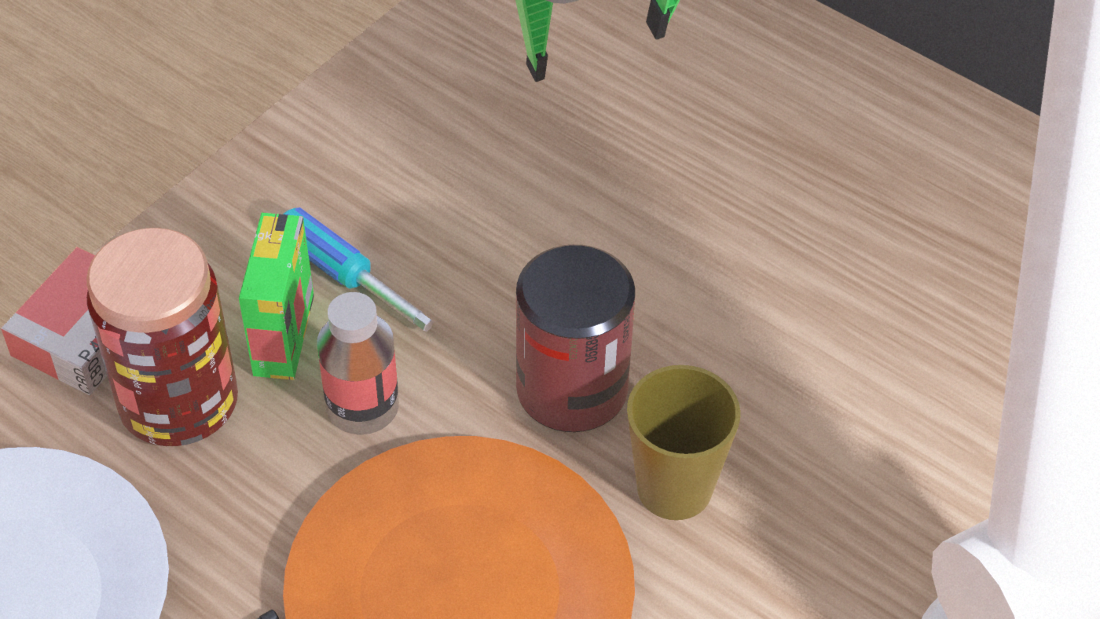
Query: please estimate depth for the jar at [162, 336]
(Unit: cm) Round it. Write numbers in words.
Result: One hundred fourteen centimetres.
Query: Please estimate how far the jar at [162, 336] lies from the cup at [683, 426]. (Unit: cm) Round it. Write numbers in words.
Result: Thirty-three centimetres.
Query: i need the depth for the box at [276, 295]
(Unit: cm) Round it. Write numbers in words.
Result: One hundred twenty-one centimetres.
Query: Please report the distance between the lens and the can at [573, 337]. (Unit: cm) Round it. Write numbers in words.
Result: One hundred sixteen centimetres.
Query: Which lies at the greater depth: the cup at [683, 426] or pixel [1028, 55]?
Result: Pixel [1028, 55].
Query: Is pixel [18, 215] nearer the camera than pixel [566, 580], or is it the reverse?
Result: Pixel [566, 580].
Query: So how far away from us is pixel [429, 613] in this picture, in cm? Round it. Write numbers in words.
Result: One hundred sixteen centimetres.
